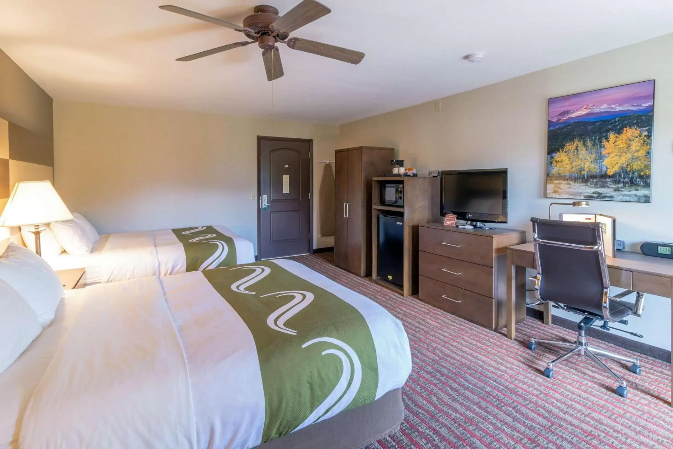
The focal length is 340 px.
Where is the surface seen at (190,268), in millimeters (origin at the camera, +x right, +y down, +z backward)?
(-1445, 437, -3398)

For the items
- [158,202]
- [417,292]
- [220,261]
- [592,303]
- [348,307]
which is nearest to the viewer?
[348,307]

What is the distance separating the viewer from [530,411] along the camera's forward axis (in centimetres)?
206

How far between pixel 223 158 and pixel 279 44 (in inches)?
121

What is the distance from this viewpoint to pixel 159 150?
498 centimetres

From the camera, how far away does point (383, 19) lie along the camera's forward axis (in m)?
2.31

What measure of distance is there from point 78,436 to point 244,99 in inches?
162

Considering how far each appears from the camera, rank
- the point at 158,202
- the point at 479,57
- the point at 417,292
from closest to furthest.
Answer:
the point at 479,57 < the point at 417,292 < the point at 158,202

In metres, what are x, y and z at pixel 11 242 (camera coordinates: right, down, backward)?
(-2.19, 0.12, -2.31)

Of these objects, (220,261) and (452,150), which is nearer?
(220,261)

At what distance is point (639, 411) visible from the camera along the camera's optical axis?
6.68 feet

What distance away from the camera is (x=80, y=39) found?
2.57m

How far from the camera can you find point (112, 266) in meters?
3.13

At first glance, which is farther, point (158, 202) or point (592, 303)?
point (158, 202)

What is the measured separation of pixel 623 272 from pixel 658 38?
180 cm

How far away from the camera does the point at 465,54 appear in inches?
114

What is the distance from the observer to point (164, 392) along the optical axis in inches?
47.2

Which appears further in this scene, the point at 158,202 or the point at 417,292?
the point at 158,202

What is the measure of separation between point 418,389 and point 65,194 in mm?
4872

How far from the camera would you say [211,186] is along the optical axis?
539cm

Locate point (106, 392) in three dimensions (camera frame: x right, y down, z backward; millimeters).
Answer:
(-771, 563, -1148)

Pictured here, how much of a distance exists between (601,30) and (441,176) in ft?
6.00

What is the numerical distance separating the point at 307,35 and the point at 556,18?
1712 mm
